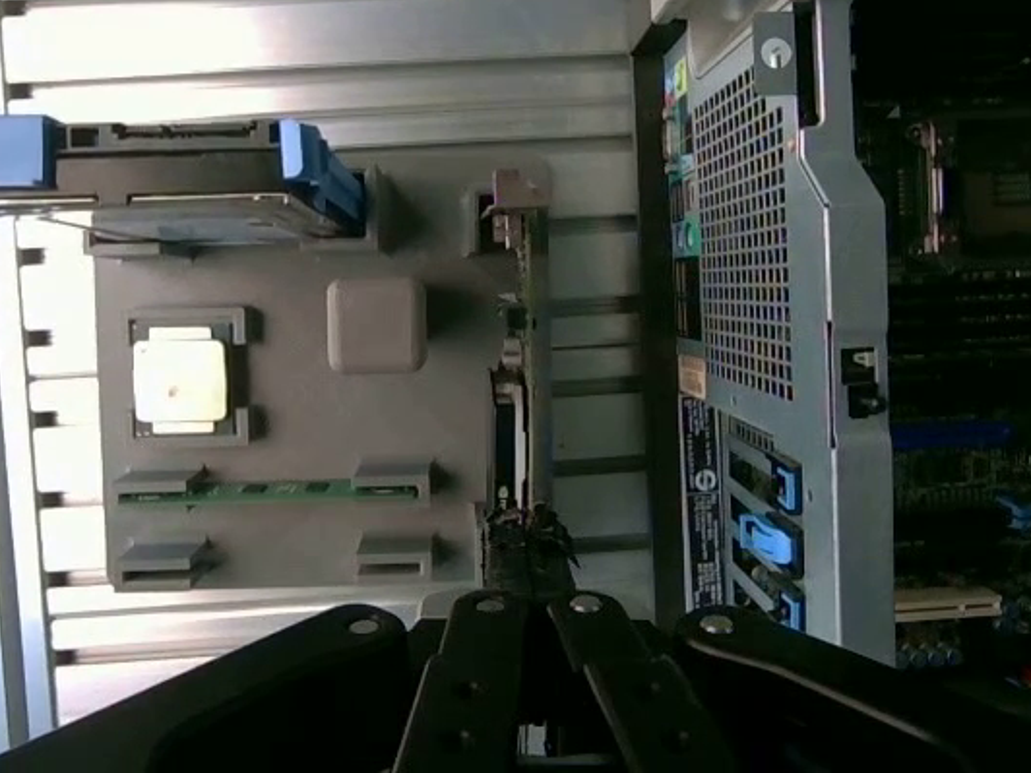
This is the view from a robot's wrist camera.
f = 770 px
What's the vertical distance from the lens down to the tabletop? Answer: It's 37.5 cm up.
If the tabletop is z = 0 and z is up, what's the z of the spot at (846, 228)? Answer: Its height is 16.8 cm.
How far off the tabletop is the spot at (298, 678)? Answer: It's 28.6 cm up.
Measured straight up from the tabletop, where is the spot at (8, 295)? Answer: Its height is 0.0 cm.
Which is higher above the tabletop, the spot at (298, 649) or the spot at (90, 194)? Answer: The spot at (298, 649) is higher.
